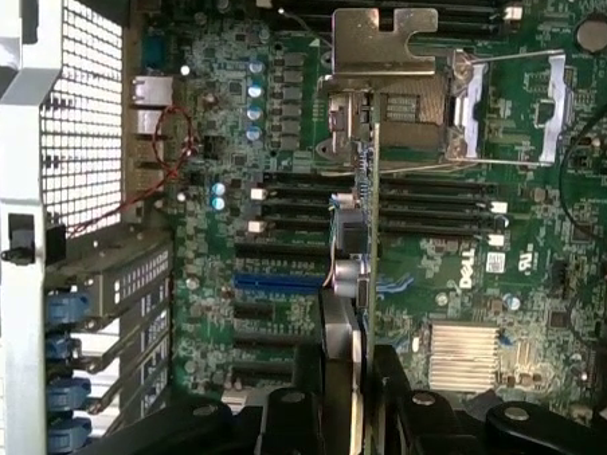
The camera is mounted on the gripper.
### Quick one: depth of the spot at (226, 167)? No need to be exact. Spell it out.
three hundred thirty-nine millimetres

### Could you check if the spot at (521, 253) is closer to the camera than 200 millimetres? Return a boolean.
false

### Give me the depth of the spot at (245, 290). No need to be exact. Spell it out.
three hundred fifty millimetres

### Now find how far the spot at (191, 308) is from the spot at (282, 236). No need to be exact. Spell it out.
seventy-nine millimetres

### For this image, determine the depth of the spot at (466, 314). No need to be exact. Spell it out.
three hundred forty-four millimetres

